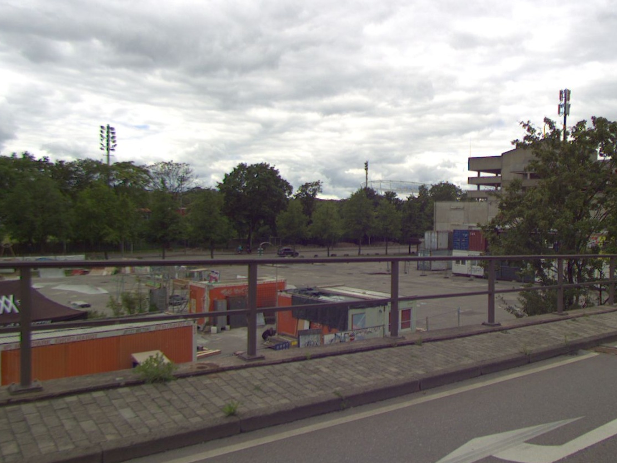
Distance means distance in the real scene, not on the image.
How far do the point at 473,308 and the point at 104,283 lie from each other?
37977 millimetres

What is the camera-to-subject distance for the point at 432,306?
1707 inches

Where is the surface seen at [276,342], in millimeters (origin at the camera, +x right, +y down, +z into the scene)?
(-1598, 5624, 29498)

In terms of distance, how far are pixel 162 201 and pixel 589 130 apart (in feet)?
239

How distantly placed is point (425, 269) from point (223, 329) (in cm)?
4659

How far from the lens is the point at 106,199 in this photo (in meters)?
78.9

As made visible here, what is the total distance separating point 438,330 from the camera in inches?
1332

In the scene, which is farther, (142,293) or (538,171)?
(142,293)

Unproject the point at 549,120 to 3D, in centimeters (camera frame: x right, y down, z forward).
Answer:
(730, -325, 1601)

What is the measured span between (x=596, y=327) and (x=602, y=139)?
34.6ft

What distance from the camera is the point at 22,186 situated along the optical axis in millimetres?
72019

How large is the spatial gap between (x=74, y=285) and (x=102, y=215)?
24.8 meters

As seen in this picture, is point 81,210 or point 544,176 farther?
point 81,210

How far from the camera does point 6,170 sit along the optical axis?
8454cm

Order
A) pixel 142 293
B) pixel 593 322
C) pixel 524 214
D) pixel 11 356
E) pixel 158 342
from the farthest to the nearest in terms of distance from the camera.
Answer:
1. pixel 142 293
2. pixel 158 342
3. pixel 11 356
4. pixel 524 214
5. pixel 593 322

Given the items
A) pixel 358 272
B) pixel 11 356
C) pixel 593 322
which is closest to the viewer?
pixel 593 322

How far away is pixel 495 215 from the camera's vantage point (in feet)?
55.9

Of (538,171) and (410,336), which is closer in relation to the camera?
(538,171)

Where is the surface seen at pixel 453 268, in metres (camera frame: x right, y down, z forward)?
(19.02, 4.70, 70.73)

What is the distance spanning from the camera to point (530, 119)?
56.9 ft

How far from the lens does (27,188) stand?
7270 centimetres

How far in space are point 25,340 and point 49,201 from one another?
61.8m

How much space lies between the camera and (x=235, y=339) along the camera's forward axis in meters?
32.2
